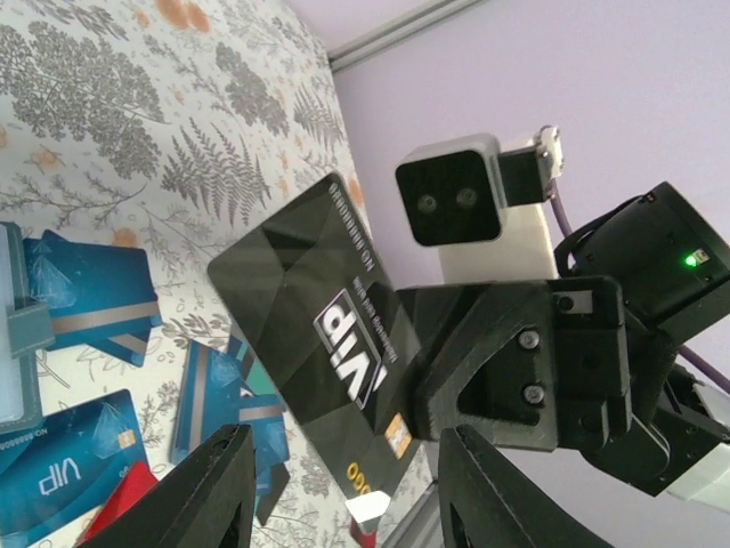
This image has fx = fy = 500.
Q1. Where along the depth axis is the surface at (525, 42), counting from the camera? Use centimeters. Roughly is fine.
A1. about 74 centimeters

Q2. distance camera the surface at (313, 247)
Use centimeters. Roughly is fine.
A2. about 13 centimeters

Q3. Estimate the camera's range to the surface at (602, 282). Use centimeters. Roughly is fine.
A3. about 20 centimeters

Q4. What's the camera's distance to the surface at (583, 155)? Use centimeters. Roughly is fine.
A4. about 71 centimeters

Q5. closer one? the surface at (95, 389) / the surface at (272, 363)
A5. the surface at (272, 363)

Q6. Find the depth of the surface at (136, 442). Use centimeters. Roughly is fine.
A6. about 28 centimeters

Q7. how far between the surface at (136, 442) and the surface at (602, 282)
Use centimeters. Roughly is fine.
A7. about 26 centimeters

